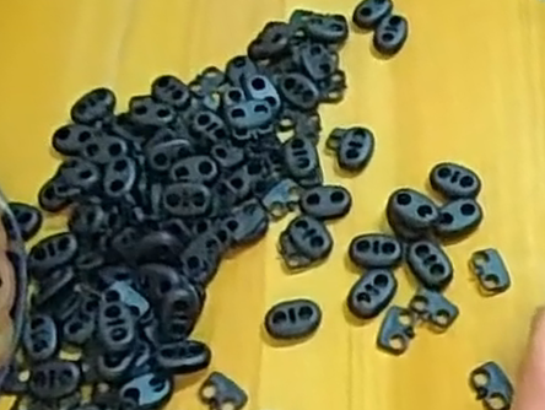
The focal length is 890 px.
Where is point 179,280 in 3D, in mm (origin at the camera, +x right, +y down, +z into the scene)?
(-36, 29, 356)

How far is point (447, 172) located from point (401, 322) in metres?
0.069

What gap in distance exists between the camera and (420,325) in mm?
347

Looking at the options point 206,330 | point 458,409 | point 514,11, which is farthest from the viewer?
point 514,11

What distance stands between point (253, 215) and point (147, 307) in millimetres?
57

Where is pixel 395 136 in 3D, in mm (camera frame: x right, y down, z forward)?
(54, -30, 388)

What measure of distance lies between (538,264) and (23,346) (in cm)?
20.7

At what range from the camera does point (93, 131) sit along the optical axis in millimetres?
409

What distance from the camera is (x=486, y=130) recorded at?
1.266ft

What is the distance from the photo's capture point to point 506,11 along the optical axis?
1.408 feet

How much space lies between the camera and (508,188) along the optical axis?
36.9 cm

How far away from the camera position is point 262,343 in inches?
13.96

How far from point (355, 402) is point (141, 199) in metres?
0.122

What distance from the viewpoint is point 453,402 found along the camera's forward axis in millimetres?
332

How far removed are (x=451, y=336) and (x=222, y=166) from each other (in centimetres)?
12.0

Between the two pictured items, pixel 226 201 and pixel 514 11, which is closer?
pixel 226 201

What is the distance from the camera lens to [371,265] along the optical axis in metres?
0.360

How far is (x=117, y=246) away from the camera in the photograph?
373mm

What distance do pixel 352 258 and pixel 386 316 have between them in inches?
1.10

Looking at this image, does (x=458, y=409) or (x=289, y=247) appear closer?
(x=458, y=409)

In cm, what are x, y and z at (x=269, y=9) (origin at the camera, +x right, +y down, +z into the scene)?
(-0.2, -9.9, 44.6)

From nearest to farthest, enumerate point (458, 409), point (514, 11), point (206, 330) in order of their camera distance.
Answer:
point (458, 409)
point (206, 330)
point (514, 11)

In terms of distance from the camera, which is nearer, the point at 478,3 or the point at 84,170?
the point at 84,170
